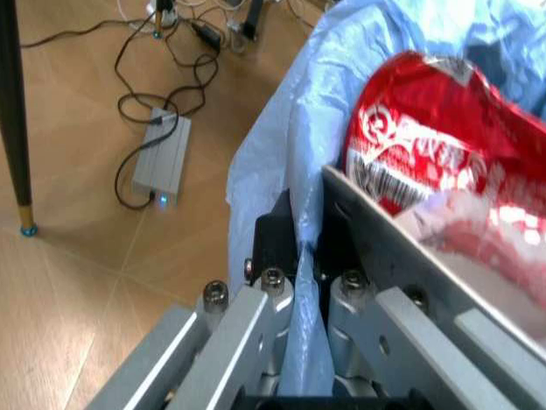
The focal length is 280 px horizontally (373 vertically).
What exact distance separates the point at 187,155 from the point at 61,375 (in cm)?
58.6

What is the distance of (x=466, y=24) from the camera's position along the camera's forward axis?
0.142 metres

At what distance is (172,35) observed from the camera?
3.969 ft

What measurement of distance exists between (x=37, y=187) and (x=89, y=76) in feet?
1.181

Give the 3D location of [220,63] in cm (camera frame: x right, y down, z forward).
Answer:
(-23.1, -47.1, 125.7)

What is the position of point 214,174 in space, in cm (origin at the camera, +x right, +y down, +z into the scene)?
(-20.7, -8.1, 101.0)

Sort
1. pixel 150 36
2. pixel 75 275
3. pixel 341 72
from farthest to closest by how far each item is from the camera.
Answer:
pixel 150 36 > pixel 75 275 > pixel 341 72

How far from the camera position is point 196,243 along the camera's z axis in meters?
0.880

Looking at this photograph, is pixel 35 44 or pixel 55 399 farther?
pixel 35 44

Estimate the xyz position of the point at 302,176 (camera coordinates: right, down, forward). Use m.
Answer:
(0.010, -0.008, 0.100)

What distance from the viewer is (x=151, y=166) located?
0.877 metres

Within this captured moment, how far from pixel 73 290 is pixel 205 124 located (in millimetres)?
597

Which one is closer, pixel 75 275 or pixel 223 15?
pixel 75 275

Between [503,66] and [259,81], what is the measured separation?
123.8 centimetres

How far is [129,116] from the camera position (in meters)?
0.970

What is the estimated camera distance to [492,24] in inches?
5.47

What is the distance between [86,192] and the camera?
0.814m

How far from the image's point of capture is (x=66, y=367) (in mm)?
643

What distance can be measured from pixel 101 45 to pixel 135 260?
666mm

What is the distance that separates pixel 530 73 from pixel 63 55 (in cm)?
123.6

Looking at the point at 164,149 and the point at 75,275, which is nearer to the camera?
the point at 75,275

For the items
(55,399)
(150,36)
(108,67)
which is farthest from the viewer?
(150,36)

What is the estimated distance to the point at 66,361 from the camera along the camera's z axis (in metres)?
0.648
